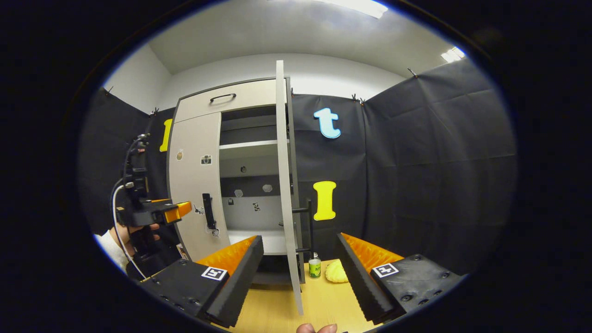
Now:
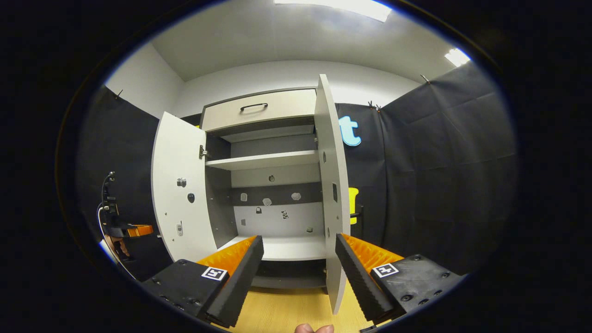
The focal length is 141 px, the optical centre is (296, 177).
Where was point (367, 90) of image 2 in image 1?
[352, 84]
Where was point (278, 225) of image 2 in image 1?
[249, 218]
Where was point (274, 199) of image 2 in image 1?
[245, 190]
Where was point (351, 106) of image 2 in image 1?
[333, 98]
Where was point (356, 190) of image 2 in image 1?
[333, 184]
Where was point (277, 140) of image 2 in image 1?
[249, 131]
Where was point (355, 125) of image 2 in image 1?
[335, 117]
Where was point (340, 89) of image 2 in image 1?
[323, 81]
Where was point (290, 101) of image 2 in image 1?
[261, 90]
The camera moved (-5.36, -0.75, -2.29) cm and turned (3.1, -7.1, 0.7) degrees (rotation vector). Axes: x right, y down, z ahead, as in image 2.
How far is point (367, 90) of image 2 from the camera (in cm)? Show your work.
In image 1: (352, 84)
Lens distortion: too large to triangulate
Estimated depth ≈ 87.2 cm
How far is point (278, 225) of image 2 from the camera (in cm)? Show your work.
In image 1: (249, 218)
Lens distortion: too large to triangulate
Estimated depth ≈ 64.6 cm
